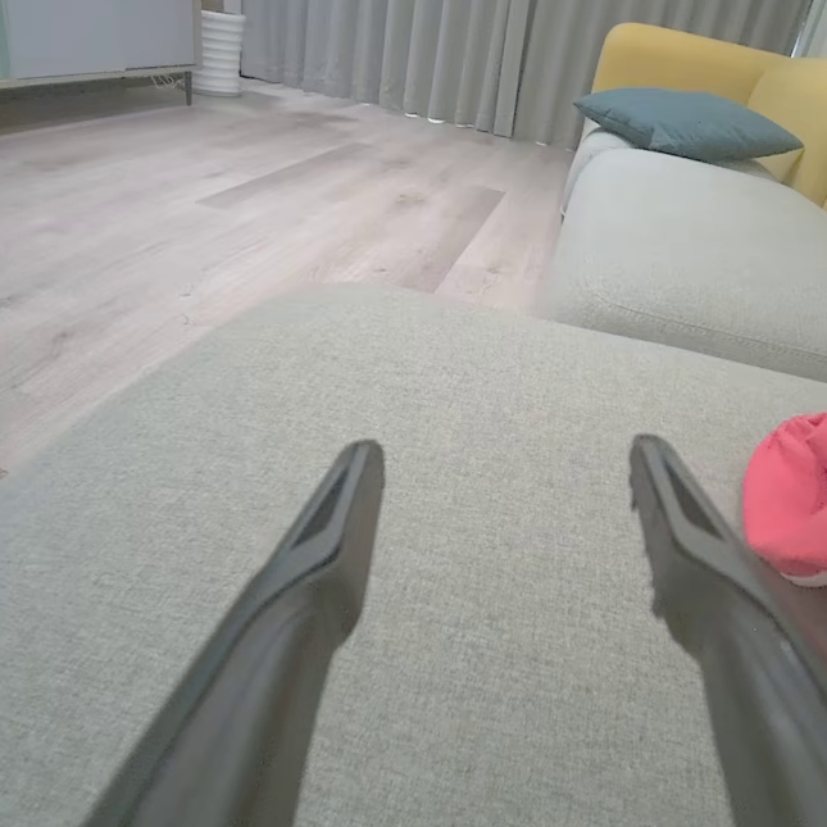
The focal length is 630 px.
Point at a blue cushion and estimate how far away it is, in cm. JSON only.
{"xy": [687, 123], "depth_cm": 162.0}
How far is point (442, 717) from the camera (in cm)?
20.9
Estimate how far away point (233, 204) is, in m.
1.710
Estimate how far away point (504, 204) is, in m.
2.289
